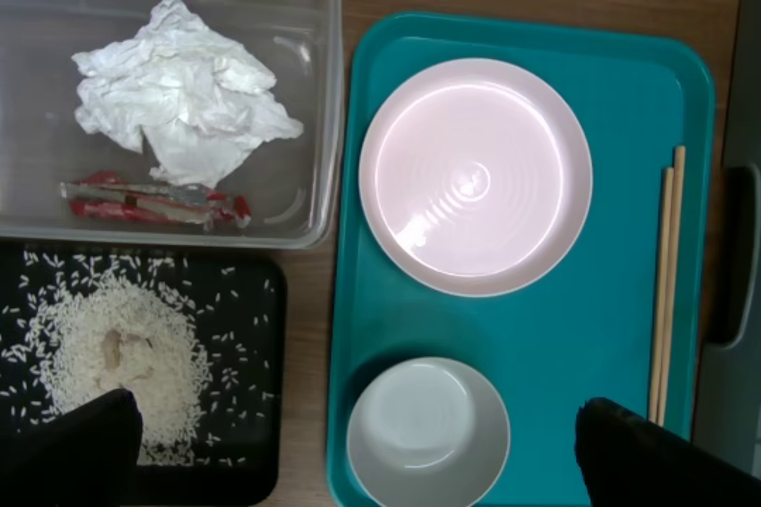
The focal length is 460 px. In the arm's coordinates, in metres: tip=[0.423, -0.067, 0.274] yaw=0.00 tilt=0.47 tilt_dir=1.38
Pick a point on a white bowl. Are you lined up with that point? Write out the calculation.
White bowl: pixel (430, 420)
Where the gripper would land: (327, 297)
Gap right in the image ≈ 0.085 m
Gap up in the image ≈ -0.101 m
Image right, in the arm's axes = (cos(yaw), sin(yaw)) = (cos(0.00), sin(0.00)) = (1.000, 0.000)
Image up, in the arm's axes = (-sin(yaw), cos(yaw)) = (0.000, 1.000)
Move = gap right × image right + gap up × image up = 0.085 × (1.000, 0.000) + (-0.101) × (0.000, 1.000) = (0.085, -0.101) m
Target = tip + move = (0.423, -0.067) + (0.085, -0.101) = (0.508, -0.168) m
Length of the move = √(0.085² + (-0.101)²) = 0.132 m
Lined up (within 0.02 m)? 0.132 ≥ 0.02, so no
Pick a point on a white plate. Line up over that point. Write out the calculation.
White plate: pixel (477, 155)
Where the gripper would land: (327, 297)
Gap right in the image ≈ 0.121 m
Gap up in the image ≈ 0.117 m
Image right, in the arm's axes = (cos(yaw), sin(yaw)) = (cos(0.00), sin(0.00)) = (1.000, 0.000)
Image up, in the arm's axes = (-sin(yaw), cos(yaw)) = (0.000, 1.000)
Move = gap right × image right + gap up × image up = 0.121 × (1.000, 0.000) + 0.117 × (0.000, 1.000) = (0.121, 0.117) m
Target = tip + move = (0.423, -0.067) + (0.121, 0.117) = (0.544, 0.050) m
Length of the move = √(0.121² + 0.117²) = 0.168 m
Lined up before moving (within 0.02 m)? 0.168 ≥ 0.02, so no
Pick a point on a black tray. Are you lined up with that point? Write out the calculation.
Black tray: pixel (216, 483)
Where the gripper would land: (327, 297)
Gap right in the image ≈ -0.088 m
Gap up in the image ≈ -0.150 m
Image right, in the arm's axes = (cos(yaw), sin(yaw)) = (cos(0.00), sin(0.00)) = (1.000, 0.000)
Image up, in the arm's axes = (-sin(yaw), cos(yaw)) = (0.000, 1.000)
Move = gap right × image right + gap up × image up = -0.088 × (1.000, 0.000) + (-0.150) × (0.000, 1.000) = (-0.088, -0.150) m
Target = tip + move = (0.423, -0.067) + (-0.088, -0.150) = (0.335, -0.217) m
Length of the move = √((-0.088)² + (-0.150)²) = 0.174 m
Lined up (within 0.02 m)? 0.174 ≥ 0.02, so no
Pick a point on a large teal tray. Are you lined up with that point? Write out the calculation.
Large teal tray: pixel (554, 338)
Where the gripper would land: (327, 297)
Gap right in the image ≈ 0.192 m
Gap up in the image ≈ -0.035 m
Image right, in the arm's axes = (cos(yaw), sin(yaw)) = (cos(0.00), sin(0.00)) = (1.000, 0.000)
Image up, in the arm's axes = (-sin(yaw), cos(yaw)) = (0.000, 1.000)
Move = gap right × image right + gap up × image up = 0.192 × (1.000, 0.000) + (-0.035) × (0.000, 1.000) = (0.192, -0.035) m
Target = tip + move = (0.423, -0.067) + (0.192, -0.035) = (0.615, -0.102) m
Length of the move = √(0.192² + (-0.035)²) = 0.195 m
Lined up (within 0.02 m)? 0.195 ≥ 0.02, so no
